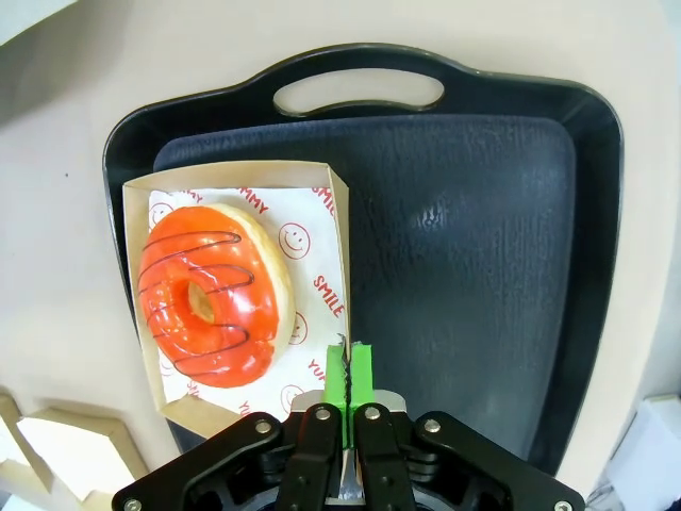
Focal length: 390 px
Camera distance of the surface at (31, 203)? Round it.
0.22m
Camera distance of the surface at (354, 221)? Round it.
0.21m
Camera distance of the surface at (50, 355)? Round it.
0.27m
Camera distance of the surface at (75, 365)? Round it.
0.27m
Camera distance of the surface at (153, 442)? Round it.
0.29m
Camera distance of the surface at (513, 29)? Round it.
0.17m
